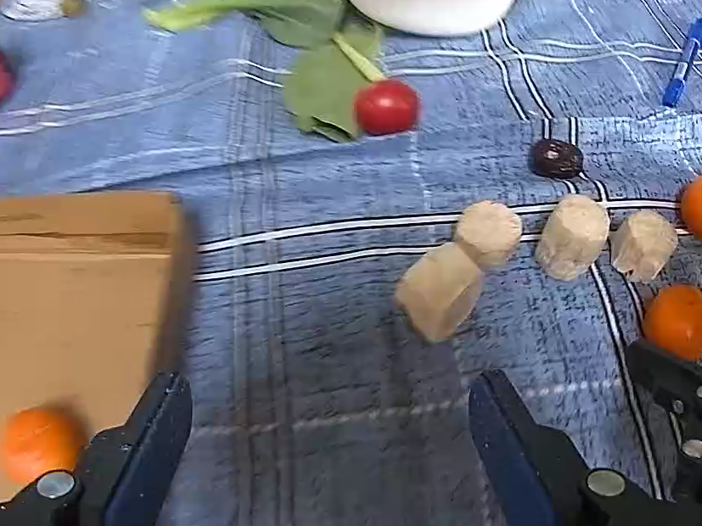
Prompt: If we want the pale beige chunk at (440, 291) and the orange at (680, 321) less likely to touch, which way should the orange at (680, 321) be nudged sideways in the picture, left or right?
Response: Right.

Prompt: Suppose someone mistakenly exchanged the positions of the orange at (680, 321) and the pale beige chunk. Would the orange at (680, 321) end up on the left or right of the pale beige chunk from this camera's view?
Response: Left.

